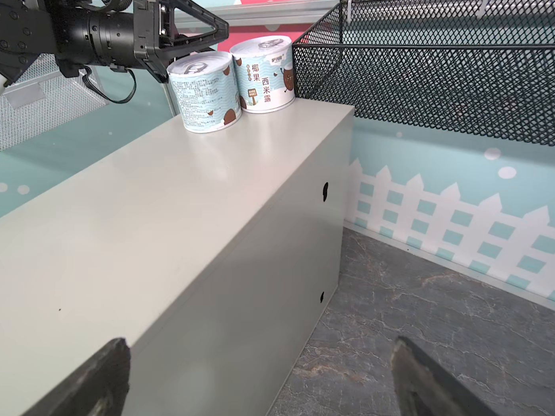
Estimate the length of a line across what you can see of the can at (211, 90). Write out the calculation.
Physical size: about 6.9 cm
Endpoints: (176, 99), (236, 85)
Apparent size = sqrt((236 - 176)^2 + (99 - 85)^2) = 62 px
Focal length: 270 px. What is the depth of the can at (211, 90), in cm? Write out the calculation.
Depth = focal length * physical size / apparent size = 270 * 6.9 / 62 = 30.0 cm
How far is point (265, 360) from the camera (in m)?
0.32
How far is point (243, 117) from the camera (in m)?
0.33
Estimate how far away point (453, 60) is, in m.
0.24
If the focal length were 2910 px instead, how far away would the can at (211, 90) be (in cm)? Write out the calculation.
Depth = focal length * physical size / apparent size = 2910 * 6.9 / 62 = 323.9 cm
